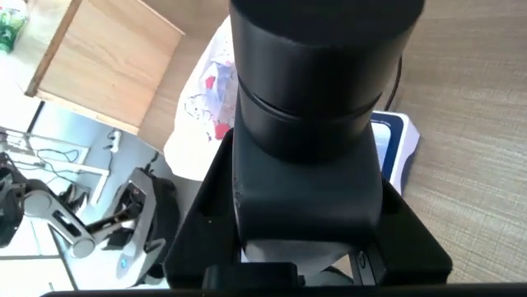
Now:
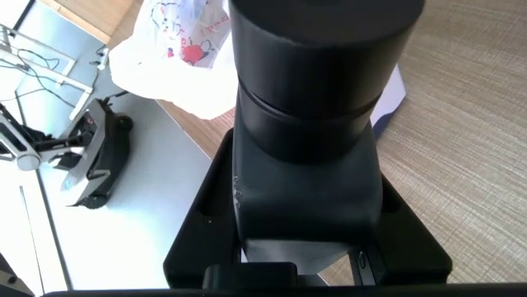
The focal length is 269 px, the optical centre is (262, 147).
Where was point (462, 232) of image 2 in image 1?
[504, 239]
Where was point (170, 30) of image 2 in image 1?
[201, 117]
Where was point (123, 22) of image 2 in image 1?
[150, 114]
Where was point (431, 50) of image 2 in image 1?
[429, 96]
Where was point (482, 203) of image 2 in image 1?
[513, 211]
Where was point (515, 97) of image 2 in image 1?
[507, 122]
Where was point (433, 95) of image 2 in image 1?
[442, 131]
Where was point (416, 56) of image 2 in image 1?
[417, 103]
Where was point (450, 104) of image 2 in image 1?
[458, 136]
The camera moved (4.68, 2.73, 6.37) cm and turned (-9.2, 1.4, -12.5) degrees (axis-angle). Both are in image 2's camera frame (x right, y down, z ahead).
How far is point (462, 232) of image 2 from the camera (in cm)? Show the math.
Match in image 1: (504, 239)
Lens distortion: small
Without the rotation = (504, 239) rotated by (9.2, -1.4, 12.5) degrees = (461, 237)
Parallax in y = 237 - 232 = 5 px, too small to triangulate
Depth ≈ 22.6 cm
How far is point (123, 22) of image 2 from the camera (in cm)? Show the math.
Match in image 1: (150, 114)
Lens distortion: small
Without the rotation = (150, 114) rotated by (9.2, -1.4, 12.5) degrees = (153, 43)
Parallax in x = 153 - 123 = 30 px
Pixels from centre = 153 - 262 = -109 px
Depth = (focal length · move right - pixels from centre · move ahead) / parallax = (269 · 4.68 - (-109) · 6.37) / 30 = (1258.92 - (-694.33)) / 30 = 1953.25 / 30 = 65.1 cm
